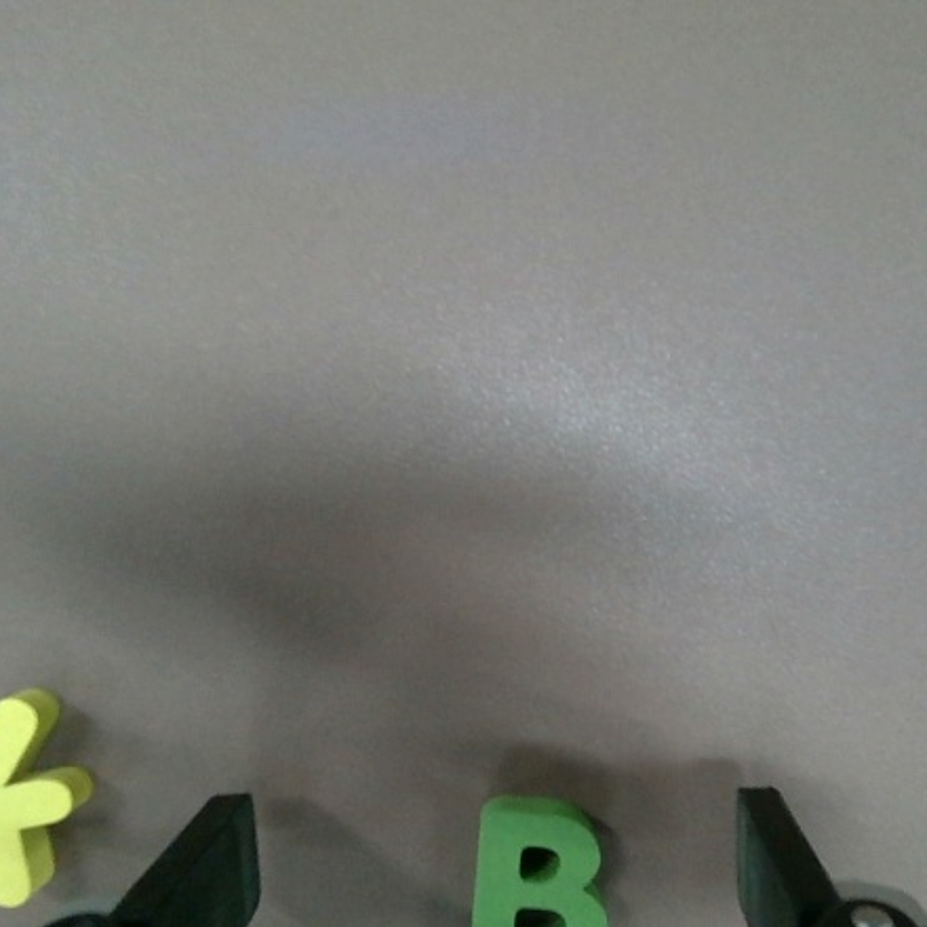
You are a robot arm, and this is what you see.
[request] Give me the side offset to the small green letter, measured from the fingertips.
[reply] right by 0.9 cm
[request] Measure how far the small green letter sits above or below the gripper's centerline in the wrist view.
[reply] down by 1.6 cm
